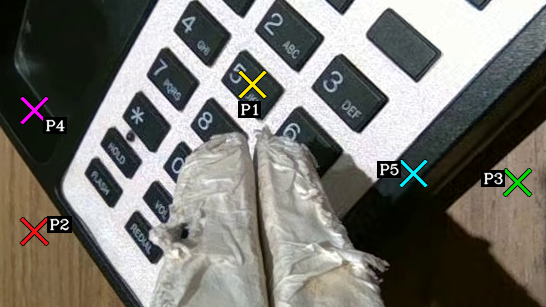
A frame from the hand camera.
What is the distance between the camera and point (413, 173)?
~13.1 cm
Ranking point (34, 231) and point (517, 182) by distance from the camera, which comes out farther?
point (34, 231)
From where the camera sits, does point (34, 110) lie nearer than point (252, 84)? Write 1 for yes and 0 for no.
0
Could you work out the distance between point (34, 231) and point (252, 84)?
~14.8 cm
